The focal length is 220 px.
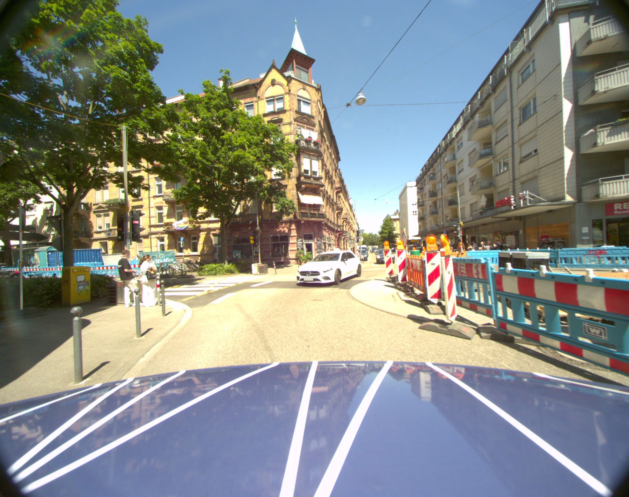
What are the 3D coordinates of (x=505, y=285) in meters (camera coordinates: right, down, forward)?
(2.61, 0.47, 3.04)

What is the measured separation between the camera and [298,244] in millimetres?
21622

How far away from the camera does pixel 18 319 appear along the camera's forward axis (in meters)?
5.51

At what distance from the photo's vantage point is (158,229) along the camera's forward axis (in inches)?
1014

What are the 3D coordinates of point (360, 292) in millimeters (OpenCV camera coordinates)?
(1534, 1391, 7489)

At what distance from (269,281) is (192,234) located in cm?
1683

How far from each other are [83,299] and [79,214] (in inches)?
1249

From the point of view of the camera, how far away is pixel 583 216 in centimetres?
1223

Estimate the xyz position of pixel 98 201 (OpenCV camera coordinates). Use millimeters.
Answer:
(-27489, -6208, 27942)

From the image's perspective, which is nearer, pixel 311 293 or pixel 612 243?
pixel 311 293

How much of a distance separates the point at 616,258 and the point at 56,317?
20903 mm

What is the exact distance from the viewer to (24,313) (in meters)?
6.62

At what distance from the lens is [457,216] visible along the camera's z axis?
95.4ft

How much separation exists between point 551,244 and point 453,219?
14278 mm

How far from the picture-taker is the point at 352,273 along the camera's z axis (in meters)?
10.7

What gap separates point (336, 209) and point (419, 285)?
29.4m

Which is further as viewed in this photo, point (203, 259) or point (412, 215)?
point (412, 215)

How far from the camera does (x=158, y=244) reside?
2601 centimetres

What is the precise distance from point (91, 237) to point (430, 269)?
38.9 meters

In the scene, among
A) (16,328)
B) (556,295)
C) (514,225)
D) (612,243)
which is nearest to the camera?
(556,295)

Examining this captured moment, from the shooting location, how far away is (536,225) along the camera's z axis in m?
15.7

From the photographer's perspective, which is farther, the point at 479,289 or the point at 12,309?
the point at 12,309

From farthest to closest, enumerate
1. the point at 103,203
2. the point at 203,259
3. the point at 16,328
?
the point at 103,203 → the point at 203,259 → the point at 16,328
